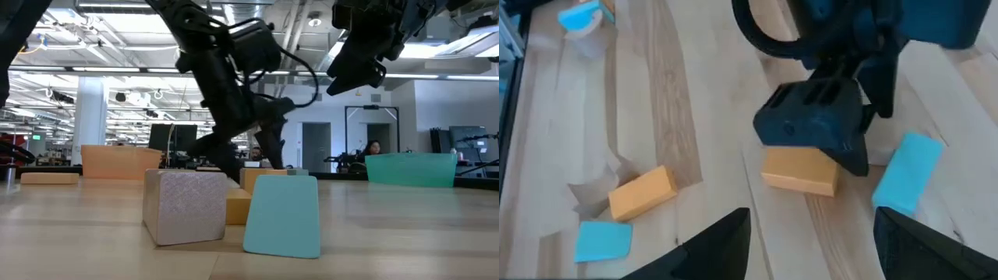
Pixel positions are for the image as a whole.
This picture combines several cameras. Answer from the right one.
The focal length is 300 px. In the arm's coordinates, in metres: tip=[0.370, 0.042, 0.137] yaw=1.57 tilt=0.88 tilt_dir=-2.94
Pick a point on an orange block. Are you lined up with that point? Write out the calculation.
Orange block: pixel (801, 173)
Spot straight below the gripper: (842, 278)
Gap right in the picture ~ -0.024 m
Gap up in the picture ~ 0.077 m
Picture right, in the arm's axes = (cos(yaw), sin(yaw)) = (cos(1.57), sin(1.57)) = (0.001, 1.000)
Picture up, in the arm's axes = (-sin(yaw), cos(yaw)) = (-1.000, 0.001)
Move = gap right * picture right + gap up * picture up = -0.024 * (0.001, 1.000) + 0.077 * (-1.000, 0.001) = (-0.077, -0.024) m
Target = tip + move = (0.370, 0.042) + (-0.077, -0.024) = (0.293, 0.018) m
Distance to move = sqrt((-0.077)**2 + (-0.024)**2) = 0.081 m
Lined up (within 0.02 m)? 0.081 >= 0.02, so no
